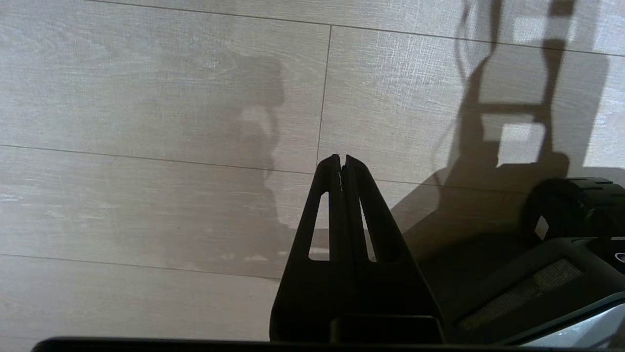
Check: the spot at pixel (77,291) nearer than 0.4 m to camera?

No

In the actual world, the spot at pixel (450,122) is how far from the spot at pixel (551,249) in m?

Approximately 0.196 m.

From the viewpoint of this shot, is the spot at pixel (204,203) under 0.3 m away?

No

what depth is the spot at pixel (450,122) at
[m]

I'd estimate 0.425 m.

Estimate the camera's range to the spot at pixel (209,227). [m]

That's 0.498 m.

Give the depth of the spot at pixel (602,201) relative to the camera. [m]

Maybe 0.351 m.

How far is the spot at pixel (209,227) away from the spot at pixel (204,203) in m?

About 0.042 m.

